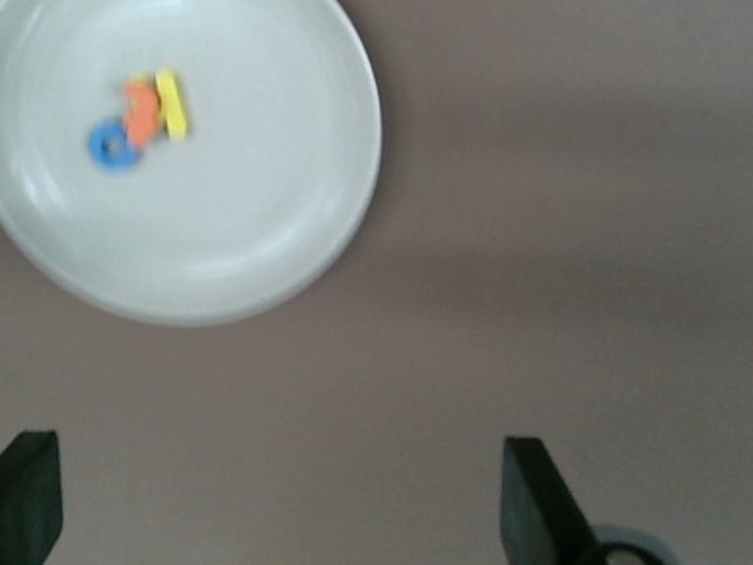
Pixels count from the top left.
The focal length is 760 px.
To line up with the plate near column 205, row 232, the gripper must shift left.
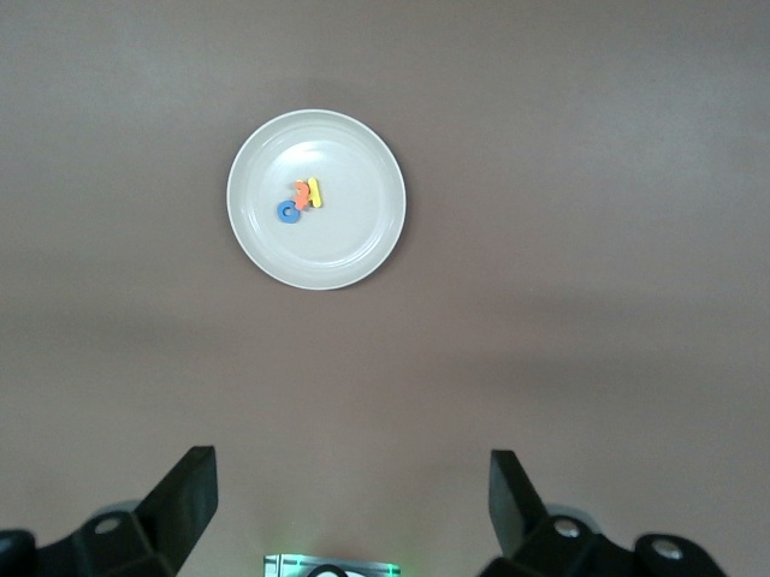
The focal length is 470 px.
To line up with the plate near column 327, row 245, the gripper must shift left.
